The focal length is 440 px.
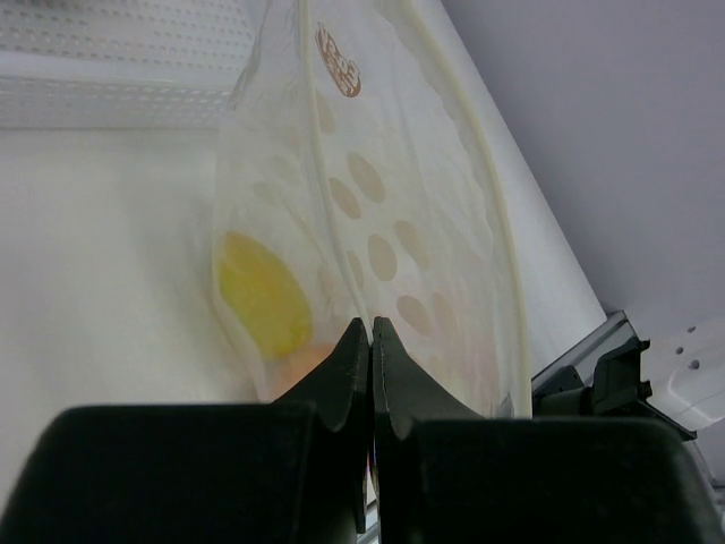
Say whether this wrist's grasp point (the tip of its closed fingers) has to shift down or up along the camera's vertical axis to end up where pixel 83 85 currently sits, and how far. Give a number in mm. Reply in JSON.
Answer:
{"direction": "up", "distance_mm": 124}

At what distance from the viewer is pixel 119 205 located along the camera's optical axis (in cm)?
31.7

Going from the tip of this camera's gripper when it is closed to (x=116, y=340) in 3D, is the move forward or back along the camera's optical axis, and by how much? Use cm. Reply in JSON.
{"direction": "forward", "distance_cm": 13.5}

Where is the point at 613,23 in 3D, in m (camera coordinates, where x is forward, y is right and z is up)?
(0.605, 0.339, 0.345)

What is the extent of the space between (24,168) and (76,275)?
82mm

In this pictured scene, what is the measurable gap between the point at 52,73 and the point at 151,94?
70 millimetres

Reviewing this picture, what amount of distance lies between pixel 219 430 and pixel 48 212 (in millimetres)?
329

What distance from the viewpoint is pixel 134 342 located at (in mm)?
290

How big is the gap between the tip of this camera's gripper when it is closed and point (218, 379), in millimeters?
203

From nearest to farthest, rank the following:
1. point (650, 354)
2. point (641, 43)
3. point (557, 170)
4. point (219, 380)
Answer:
point (219, 380) < point (650, 354) < point (641, 43) < point (557, 170)

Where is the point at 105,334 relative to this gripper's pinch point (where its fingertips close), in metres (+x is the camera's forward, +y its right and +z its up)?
(0.133, -0.170, -0.021)

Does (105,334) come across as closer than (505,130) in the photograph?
Yes

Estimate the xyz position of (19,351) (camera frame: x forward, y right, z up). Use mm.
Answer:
(254, -203, -46)

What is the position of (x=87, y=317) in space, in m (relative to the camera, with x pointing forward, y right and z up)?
(0.280, -0.179, -0.029)

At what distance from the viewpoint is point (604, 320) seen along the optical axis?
0.655m

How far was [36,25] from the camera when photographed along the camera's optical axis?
0.329 metres

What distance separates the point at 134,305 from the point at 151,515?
30.5 cm

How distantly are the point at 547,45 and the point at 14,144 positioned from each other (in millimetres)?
689

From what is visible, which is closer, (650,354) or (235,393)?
(235,393)

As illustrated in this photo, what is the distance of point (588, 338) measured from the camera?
0.610 metres

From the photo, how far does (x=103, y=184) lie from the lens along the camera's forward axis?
31.6 cm

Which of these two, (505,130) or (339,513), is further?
(505,130)

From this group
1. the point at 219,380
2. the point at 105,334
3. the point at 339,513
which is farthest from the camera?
the point at 219,380

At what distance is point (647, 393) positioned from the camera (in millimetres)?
355

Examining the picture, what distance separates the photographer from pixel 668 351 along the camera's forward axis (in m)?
0.358

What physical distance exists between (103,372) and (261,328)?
0.121m

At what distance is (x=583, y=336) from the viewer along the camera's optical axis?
23.93 inches
